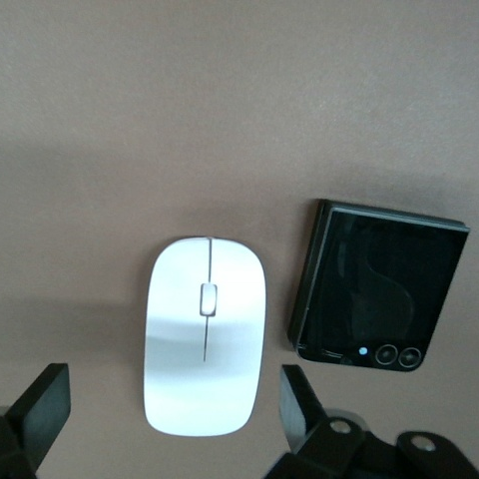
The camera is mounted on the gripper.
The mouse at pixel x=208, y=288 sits 4.6cm from the gripper's fingertips.
